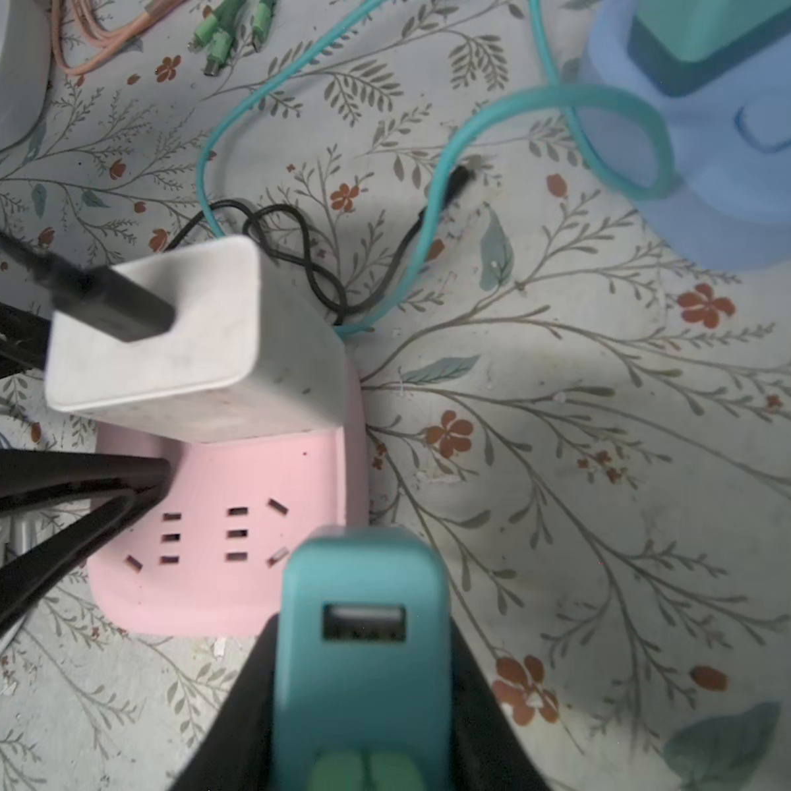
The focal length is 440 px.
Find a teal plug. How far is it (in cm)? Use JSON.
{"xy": [363, 658], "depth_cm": 6.5}
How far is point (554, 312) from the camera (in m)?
0.16
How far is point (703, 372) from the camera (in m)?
0.14
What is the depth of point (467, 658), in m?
0.08
